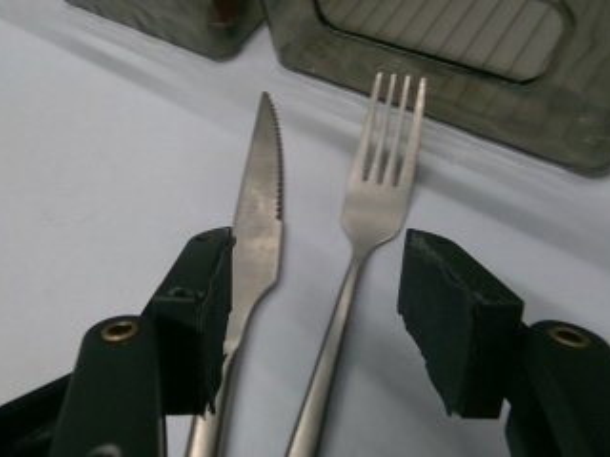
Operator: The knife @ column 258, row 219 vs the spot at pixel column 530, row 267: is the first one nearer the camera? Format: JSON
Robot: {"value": false}
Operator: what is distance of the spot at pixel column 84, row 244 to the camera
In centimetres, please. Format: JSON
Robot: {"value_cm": 17.4}
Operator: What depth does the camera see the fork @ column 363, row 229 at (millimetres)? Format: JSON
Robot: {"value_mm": 156}
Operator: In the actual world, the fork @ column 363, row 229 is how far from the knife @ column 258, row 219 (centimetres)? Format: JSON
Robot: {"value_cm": 4.1}
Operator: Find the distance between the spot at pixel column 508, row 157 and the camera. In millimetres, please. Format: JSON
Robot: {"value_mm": 161}
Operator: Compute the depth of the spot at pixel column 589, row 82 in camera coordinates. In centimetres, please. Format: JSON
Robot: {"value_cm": 12.3}
